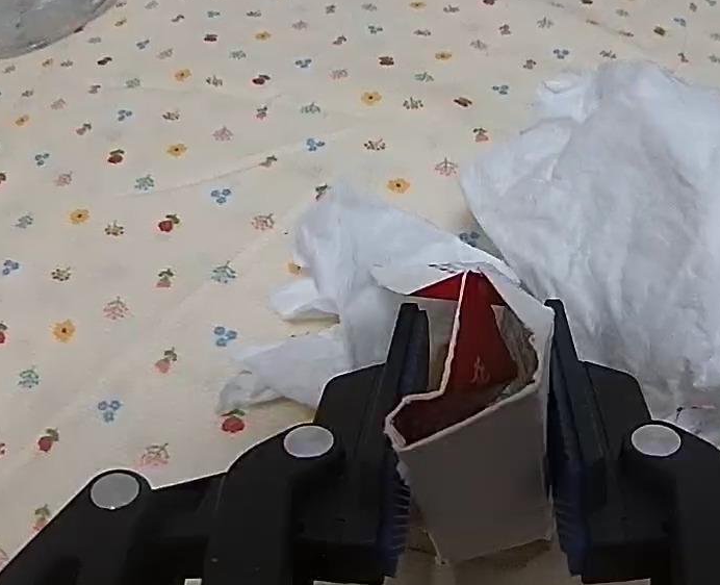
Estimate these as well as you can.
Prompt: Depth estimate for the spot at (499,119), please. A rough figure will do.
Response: 24 centimeters

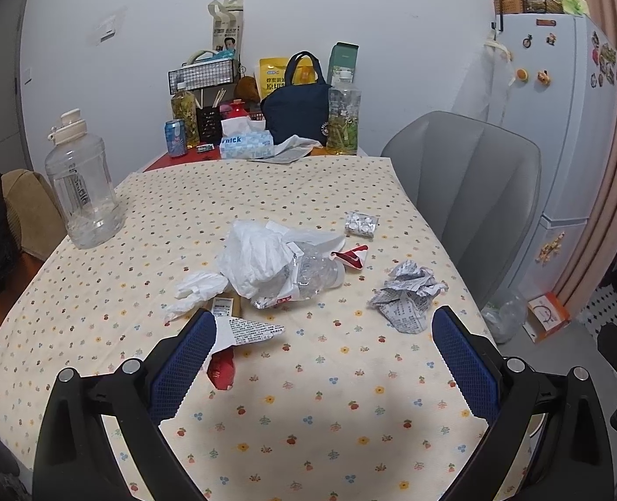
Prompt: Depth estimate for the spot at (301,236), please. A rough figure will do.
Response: 34 centimeters

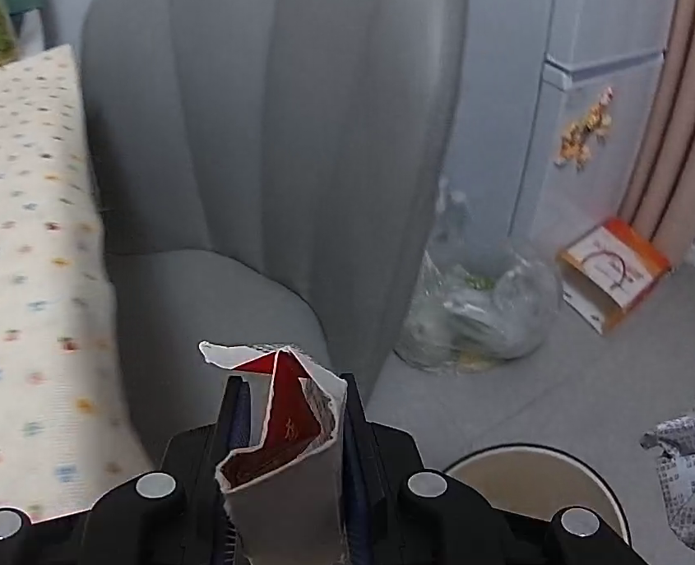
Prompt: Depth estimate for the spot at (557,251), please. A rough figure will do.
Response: 115 centimeters

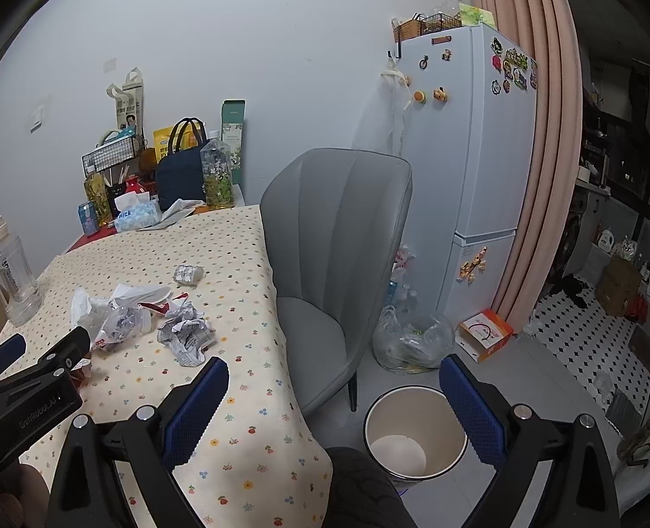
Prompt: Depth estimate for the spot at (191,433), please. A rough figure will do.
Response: 7 centimeters

